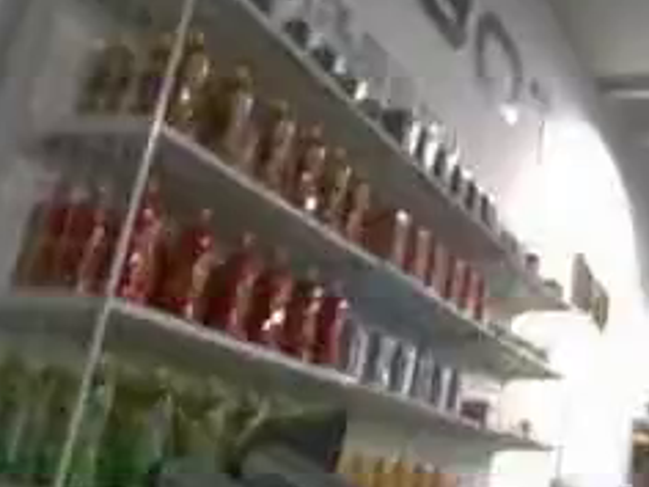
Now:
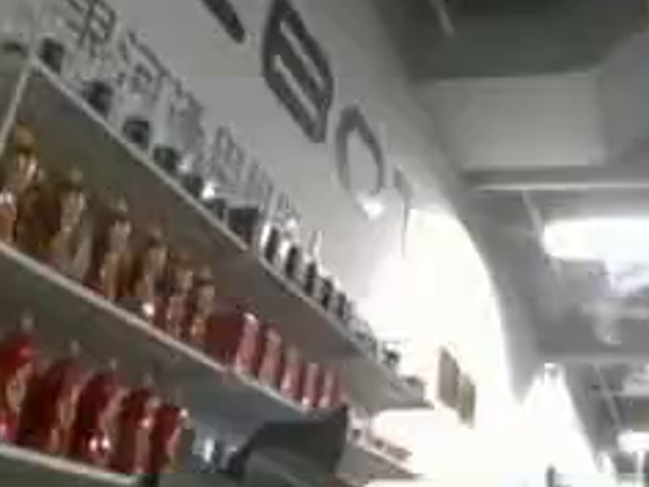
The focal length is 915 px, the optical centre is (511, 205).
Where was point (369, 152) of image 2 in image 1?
[507, 57]
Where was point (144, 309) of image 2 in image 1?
[307, 204]
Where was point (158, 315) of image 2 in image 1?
[319, 210]
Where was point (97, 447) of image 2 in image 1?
[270, 330]
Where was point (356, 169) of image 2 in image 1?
[494, 73]
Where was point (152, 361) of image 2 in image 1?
[316, 254]
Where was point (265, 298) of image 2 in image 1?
[415, 198]
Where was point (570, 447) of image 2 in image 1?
out of view
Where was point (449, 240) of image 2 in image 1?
[583, 146]
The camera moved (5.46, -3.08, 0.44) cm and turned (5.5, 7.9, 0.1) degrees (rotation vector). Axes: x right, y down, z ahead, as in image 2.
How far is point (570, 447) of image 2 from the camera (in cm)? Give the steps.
Same point in image 1: out of view, so can't triangulate
Depth by eye ≈ 816.1 cm
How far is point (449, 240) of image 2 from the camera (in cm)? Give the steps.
Same point in image 1: (583, 146)
Lens distortion: small
Corrected for the turn = (583, 146) rotated by (-5.5, -7.9, -0.1) degrees = (456, 234)
Parallax in x = 456 - 449 = 7 px, too small to triangulate
Depth by eye ≈ 583.4 cm
